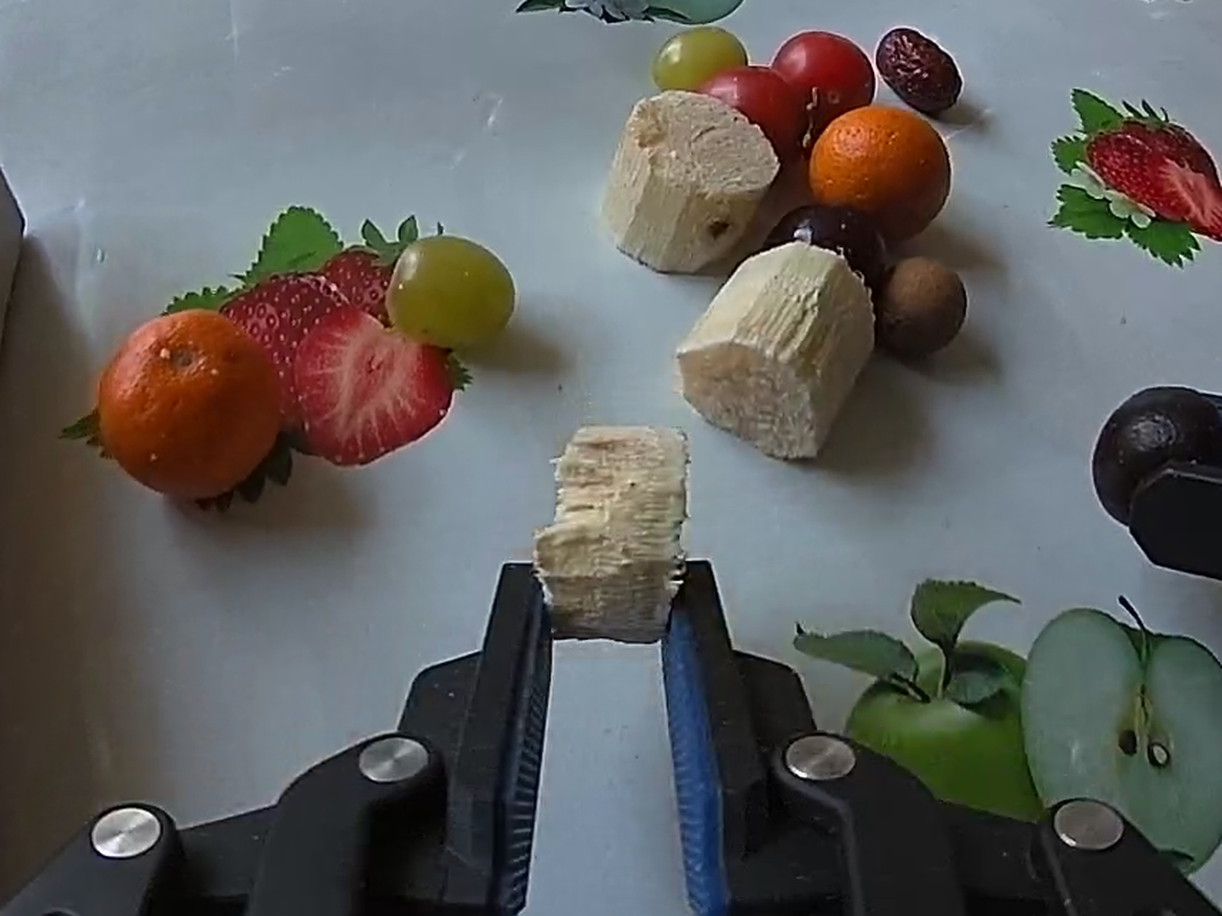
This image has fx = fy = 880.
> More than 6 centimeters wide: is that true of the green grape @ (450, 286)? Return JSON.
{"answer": false}
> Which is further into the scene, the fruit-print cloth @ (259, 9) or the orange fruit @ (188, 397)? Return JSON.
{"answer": "fruit-print cloth"}
